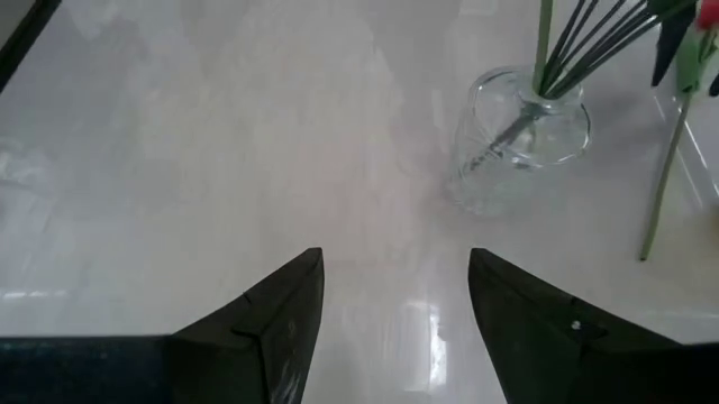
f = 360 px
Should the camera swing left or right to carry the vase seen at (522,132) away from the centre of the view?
left
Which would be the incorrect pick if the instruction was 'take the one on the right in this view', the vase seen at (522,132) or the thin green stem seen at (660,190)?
the vase
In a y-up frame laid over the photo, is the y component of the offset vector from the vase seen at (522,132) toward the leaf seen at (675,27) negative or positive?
positive
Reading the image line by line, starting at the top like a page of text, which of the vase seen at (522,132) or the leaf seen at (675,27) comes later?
the vase
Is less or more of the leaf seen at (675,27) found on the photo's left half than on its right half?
less
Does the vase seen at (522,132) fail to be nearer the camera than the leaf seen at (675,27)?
no
